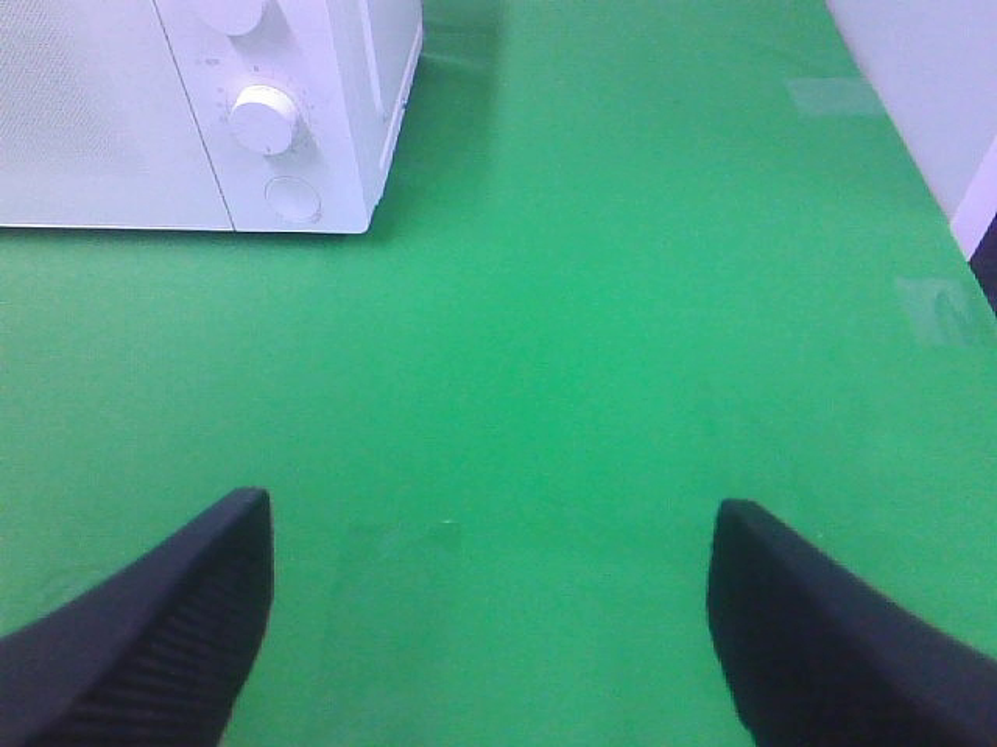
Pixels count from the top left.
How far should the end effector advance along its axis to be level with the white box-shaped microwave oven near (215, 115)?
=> roughly 375 mm
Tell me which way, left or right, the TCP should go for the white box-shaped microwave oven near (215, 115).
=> left
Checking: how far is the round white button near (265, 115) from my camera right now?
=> roughly 439 mm
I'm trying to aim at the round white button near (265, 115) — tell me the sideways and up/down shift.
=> 124 mm to the left, 36 mm up
